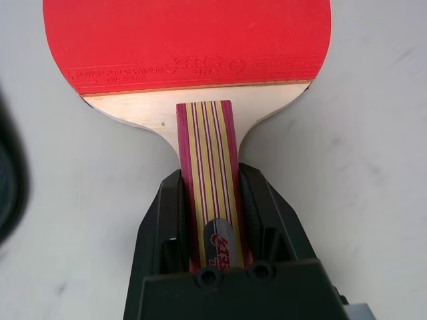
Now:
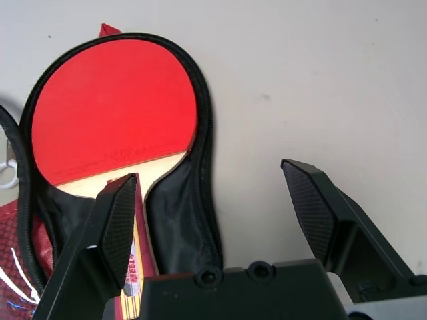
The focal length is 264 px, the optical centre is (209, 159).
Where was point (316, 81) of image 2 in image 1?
out of view
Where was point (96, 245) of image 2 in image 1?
on the gripper
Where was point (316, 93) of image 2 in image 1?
out of view
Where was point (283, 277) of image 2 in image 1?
on the gripper
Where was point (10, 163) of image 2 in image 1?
out of view
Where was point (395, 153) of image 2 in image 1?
out of view
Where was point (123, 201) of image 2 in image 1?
on the gripper
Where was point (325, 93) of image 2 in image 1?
out of view
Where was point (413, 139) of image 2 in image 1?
out of view
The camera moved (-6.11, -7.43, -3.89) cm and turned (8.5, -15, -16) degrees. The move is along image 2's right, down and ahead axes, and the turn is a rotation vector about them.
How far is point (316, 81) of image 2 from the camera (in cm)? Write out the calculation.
Same point in image 1: out of view, so can't triangulate
Depth by eye ≈ 22.8 cm
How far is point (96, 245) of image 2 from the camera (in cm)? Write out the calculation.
Same point in image 1: it moves with the camera, so can't triangulate
Depth by eye ≈ 7.9 cm
